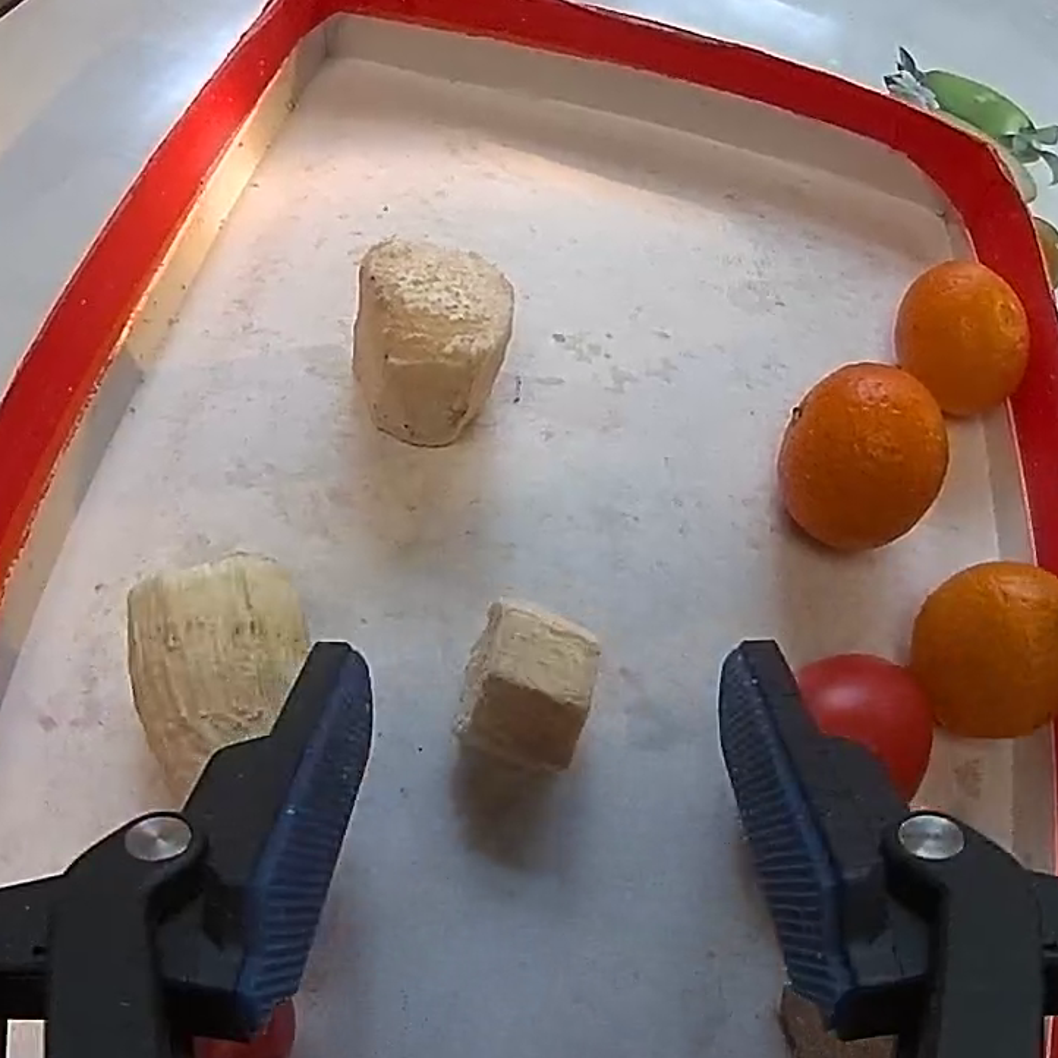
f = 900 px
If someone viewed this photo upside down, would the beige chunk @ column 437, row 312 look higher than the red tomato @ column 860, row 696 to them? no
Shifting my gaze from the red tomato @ column 860, row 696 to the beige chunk in this shot, do my eyes move left or right? left
If the beige chunk is tapped gently on its left side as the camera sees it, so it shifts a bit, are the red tomato @ column 860, row 696 and the beige chunk closer together or further apart afterwards? closer together
Ranking the objects by how close they appear to the image's bottom edge, closest first, does the beige chunk rank above the red tomato @ column 860, row 696? no
